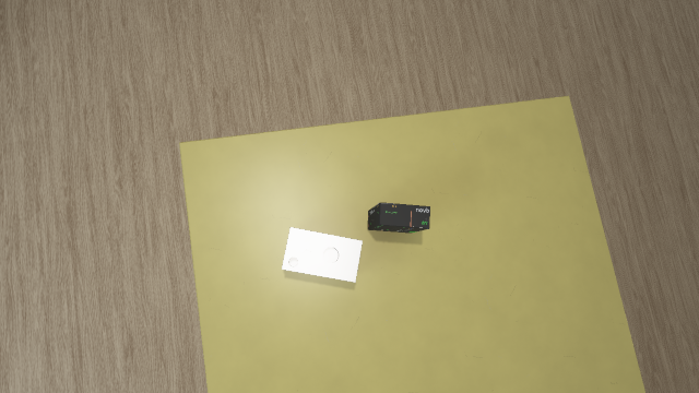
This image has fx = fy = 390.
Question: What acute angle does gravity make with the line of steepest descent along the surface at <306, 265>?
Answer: 90 deg

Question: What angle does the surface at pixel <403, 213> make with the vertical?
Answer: 90 deg

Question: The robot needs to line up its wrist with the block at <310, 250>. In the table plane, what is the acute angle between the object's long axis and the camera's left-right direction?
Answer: 10 deg

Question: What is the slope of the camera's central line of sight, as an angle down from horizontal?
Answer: 78 deg

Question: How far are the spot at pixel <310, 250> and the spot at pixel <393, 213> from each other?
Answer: 5.5 in

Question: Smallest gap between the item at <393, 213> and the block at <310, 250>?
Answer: 1.2 in

